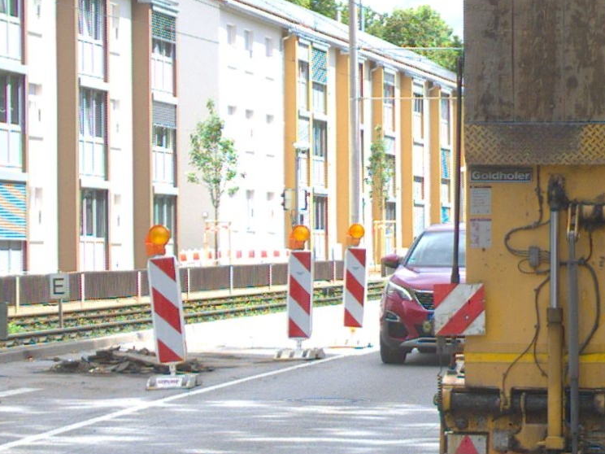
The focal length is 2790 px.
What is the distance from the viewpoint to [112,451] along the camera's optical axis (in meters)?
19.5

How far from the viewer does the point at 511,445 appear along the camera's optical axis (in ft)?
49.6

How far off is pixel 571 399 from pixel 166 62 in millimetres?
65287

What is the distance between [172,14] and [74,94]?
805cm

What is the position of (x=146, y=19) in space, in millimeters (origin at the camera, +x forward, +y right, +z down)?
(78875, -4386, -5824)

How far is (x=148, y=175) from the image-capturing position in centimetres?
7881

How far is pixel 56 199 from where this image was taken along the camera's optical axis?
71629mm

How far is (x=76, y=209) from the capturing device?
7232 centimetres

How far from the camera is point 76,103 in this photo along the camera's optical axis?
7244 cm

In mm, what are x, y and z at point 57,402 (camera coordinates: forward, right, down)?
(24701, -2167, 1538)

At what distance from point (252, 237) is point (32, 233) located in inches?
435

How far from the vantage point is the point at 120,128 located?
74.7m

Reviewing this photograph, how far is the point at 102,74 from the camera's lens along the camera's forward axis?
72.9 metres

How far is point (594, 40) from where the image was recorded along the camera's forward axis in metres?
14.7

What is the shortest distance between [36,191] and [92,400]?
141 ft

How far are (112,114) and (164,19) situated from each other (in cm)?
588

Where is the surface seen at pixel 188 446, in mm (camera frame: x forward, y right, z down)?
(20050, -823, 1569)

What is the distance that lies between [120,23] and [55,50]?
4.65 m
